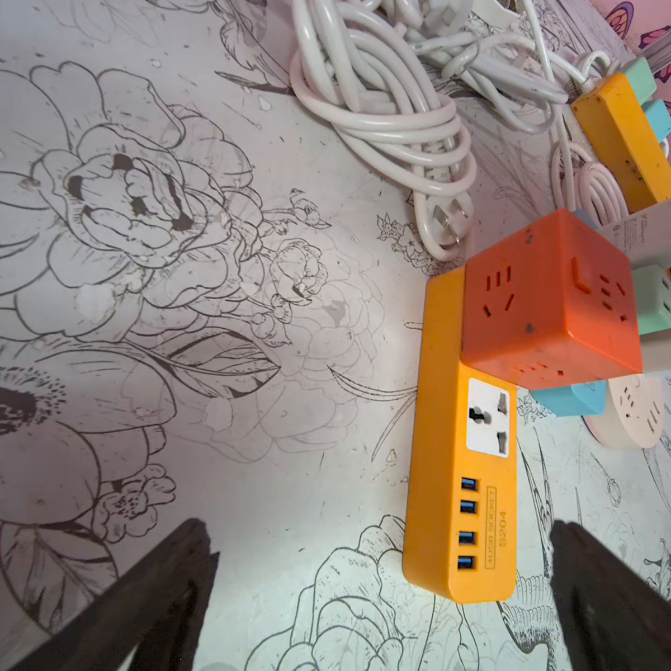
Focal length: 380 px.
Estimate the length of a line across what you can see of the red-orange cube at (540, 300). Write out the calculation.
Real span ≈ 7.9 cm
Opposite edges: (463, 309), (633, 290)
Apparent span = √((633 − 463)² + (309 − 290)²) = 171 px
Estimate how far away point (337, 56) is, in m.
0.181
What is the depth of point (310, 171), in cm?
19.6
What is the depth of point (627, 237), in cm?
28.5
